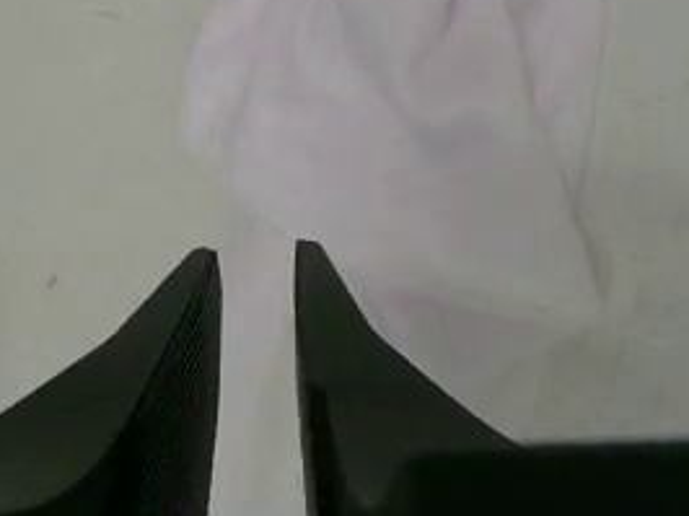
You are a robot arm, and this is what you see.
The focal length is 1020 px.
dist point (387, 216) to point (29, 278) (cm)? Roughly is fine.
13 cm.
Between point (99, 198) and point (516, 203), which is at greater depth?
Point (99, 198).
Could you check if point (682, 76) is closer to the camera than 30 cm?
Yes.
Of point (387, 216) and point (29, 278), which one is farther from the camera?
Point (29, 278).
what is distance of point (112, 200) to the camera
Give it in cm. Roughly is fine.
31 cm.
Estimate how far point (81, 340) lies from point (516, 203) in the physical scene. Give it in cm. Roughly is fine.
15 cm.
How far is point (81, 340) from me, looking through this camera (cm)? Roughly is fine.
32 cm.
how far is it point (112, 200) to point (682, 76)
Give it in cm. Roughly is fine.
17 cm.
